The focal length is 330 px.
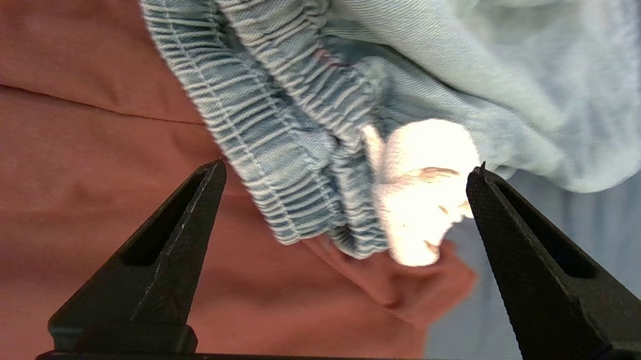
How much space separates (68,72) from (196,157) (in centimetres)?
7.0

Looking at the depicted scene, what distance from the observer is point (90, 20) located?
15.7 centimetres

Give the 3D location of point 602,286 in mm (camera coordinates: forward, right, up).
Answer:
(71, 62, -22)

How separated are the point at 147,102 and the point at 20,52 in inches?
2.06

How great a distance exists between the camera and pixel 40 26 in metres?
0.15

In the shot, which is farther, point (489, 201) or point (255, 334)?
point (255, 334)

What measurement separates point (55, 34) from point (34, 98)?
0.03 m

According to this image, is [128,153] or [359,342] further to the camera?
[359,342]

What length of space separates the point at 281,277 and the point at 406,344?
12.7 cm

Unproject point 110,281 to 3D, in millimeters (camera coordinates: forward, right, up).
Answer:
(69, -45, -21)

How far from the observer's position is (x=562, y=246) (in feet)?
0.27

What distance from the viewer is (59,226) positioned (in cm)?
16.9

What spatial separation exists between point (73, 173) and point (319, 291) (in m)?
0.17

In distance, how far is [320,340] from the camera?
0.25 m

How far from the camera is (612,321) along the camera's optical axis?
0.211 ft

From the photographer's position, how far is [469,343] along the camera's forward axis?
0.32 meters

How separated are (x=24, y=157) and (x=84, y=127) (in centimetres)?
2.9

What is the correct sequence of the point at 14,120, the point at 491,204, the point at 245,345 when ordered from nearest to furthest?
the point at 491,204, the point at 14,120, the point at 245,345

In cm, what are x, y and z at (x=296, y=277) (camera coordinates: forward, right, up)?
(24.3, -1.8, -6.9)

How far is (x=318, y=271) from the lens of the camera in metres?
0.25

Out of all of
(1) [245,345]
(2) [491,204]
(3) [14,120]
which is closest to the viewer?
(2) [491,204]

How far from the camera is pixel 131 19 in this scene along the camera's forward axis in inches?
6.52
